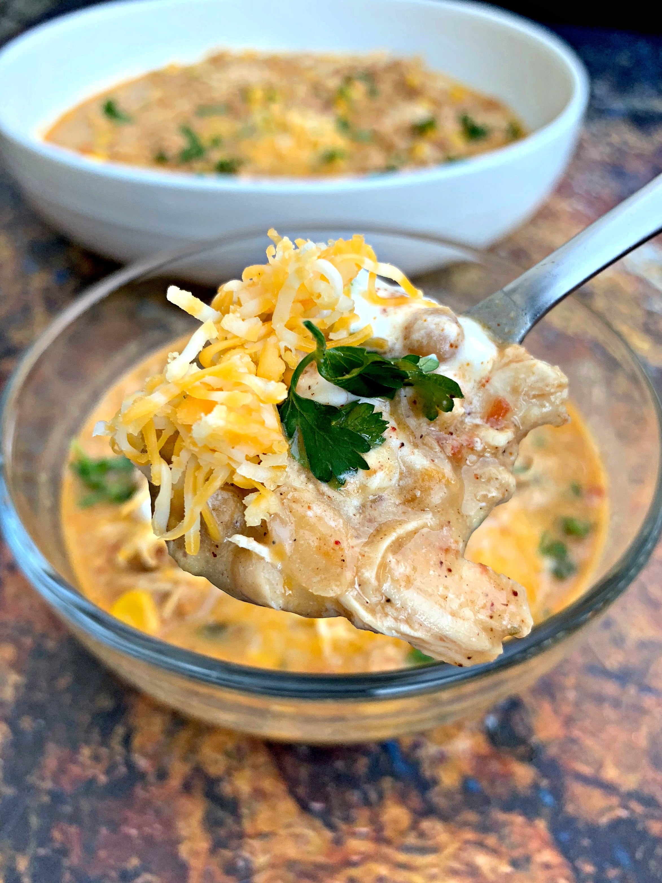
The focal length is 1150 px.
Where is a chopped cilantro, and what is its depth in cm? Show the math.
Pixel: (104, 478)
Opposite edges: (70, 463), (135, 491)
Apparent size = √((135 − 70)² + (491 − 463)²) = 71 px
Actual size ≈ 1.6 cm
Depth = focal length × actual size / apparent size = 1150 × 1.6 / 71 = 25.9 cm
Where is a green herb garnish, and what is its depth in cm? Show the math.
Pixel: (354, 420)
Opposite edges: (290, 441), (437, 360)
Apparent size = √((437 − 290)² + (441 − 360)²) = 168 px
Actual size ≈ 2.6 cm
Depth = focal length × actual size / apparent size = 1150 × 2.6 / 168 = 17.8 cm
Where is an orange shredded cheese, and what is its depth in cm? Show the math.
Pixel: (240, 381)
Opposite edges: (153, 524), (354, 236)
Apparent size = √((354 − 153)² + (524 − 236)²) = 351 px
Actual size ≈ 5.3 cm
Depth = focal length × actual size / apparent size = 1150 × 5.3 / 351 = 17.4 cm
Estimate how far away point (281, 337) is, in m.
0.177
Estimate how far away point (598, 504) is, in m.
0.249
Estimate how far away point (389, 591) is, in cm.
17.4
